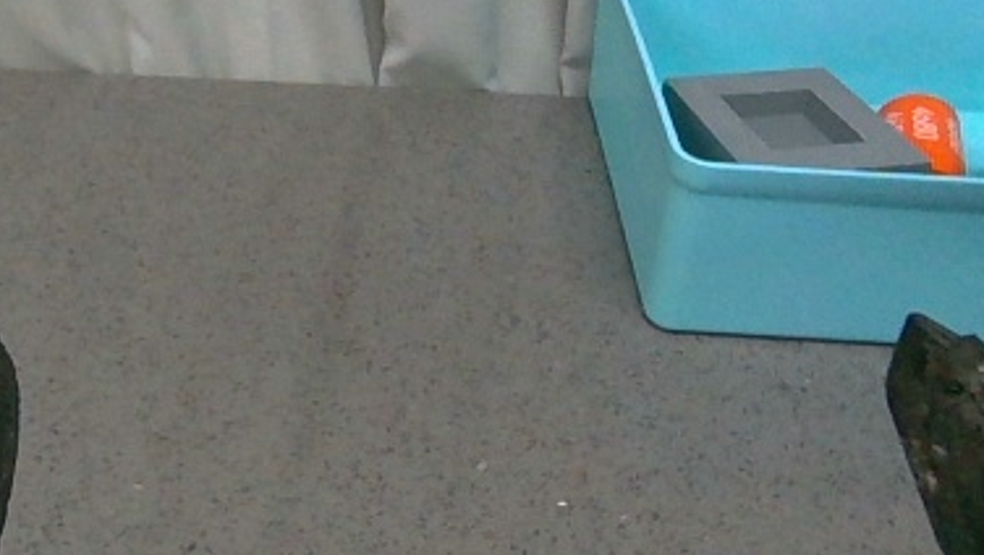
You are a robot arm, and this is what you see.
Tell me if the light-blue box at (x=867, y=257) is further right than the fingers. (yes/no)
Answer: Yes
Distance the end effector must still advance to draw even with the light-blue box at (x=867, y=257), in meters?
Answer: 0.293 meters
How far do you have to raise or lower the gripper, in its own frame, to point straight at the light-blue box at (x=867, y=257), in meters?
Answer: 0.194 meters down
